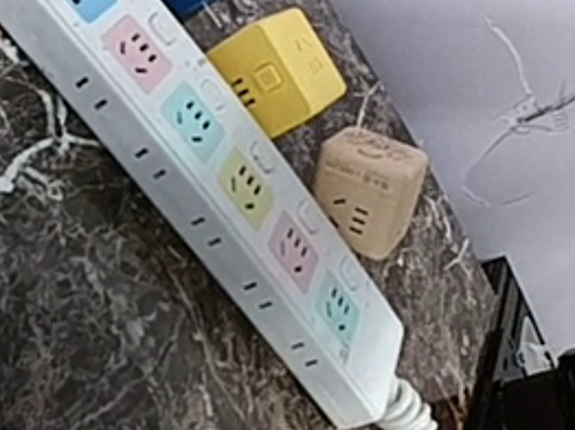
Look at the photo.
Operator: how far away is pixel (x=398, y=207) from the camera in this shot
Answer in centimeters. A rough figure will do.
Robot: 44 centimeters
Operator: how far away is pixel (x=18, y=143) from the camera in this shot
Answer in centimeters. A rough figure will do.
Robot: 30 centimeters
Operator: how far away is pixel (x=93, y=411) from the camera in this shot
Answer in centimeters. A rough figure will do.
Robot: 28 centimeters
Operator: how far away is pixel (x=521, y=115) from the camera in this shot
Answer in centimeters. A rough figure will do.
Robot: 72 centimeters
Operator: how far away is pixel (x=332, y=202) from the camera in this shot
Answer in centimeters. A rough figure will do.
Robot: 44 centimeters
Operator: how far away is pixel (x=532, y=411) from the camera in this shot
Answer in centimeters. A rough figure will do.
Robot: 57 centimeters
